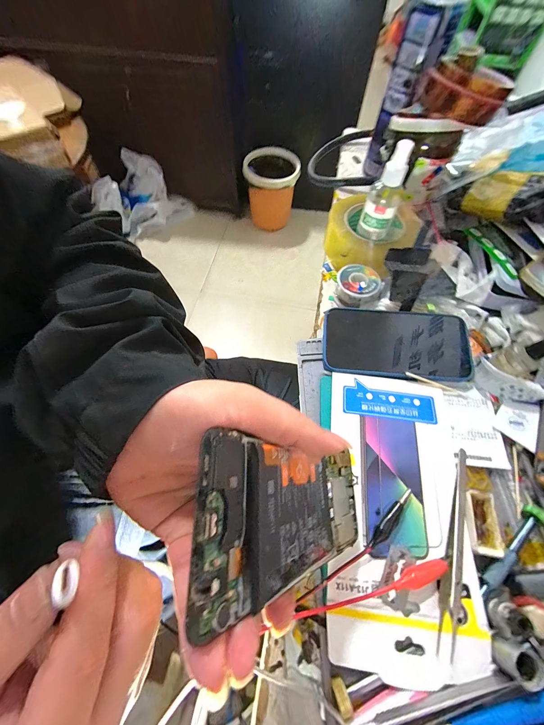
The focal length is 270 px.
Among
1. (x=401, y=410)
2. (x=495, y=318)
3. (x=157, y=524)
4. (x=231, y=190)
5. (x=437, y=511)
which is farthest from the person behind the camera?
(x=231, y=190)

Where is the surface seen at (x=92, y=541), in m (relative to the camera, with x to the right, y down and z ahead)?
(-0.082, 0.082, 0.121)

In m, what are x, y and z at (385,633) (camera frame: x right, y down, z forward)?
(0.084, 0.201, 0.197)

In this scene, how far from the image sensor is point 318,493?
0.555 feet

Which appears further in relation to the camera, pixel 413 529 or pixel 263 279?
pixel 263 279

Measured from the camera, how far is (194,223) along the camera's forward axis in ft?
4.880

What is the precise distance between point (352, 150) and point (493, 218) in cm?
34.9

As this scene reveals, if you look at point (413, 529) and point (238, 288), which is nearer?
point (413, 529)

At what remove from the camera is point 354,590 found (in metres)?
0.209

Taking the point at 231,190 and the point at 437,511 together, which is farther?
the point at 231,190

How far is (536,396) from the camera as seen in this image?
10.46 inches

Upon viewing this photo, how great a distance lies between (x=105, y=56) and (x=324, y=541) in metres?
1.746

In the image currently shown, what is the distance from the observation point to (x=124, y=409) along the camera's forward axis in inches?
4.89

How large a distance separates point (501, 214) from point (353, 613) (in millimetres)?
435

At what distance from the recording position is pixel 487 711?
17.8cm

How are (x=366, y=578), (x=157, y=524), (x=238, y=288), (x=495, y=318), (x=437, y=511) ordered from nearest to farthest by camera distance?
1. (x=157, y=524)
2. (x=366, y=578)
3. (x=437, y=511)
4. (x=495, y=318)
5. (x=238, y=288)

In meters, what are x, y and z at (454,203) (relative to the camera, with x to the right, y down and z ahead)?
(0.237, -0.207, 0.346)

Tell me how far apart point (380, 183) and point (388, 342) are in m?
0.187

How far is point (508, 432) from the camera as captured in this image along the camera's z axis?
0.883 ft

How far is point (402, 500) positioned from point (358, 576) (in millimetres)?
70

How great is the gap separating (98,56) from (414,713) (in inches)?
74.07

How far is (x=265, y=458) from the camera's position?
0.417ft

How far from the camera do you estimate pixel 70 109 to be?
0.952 meters
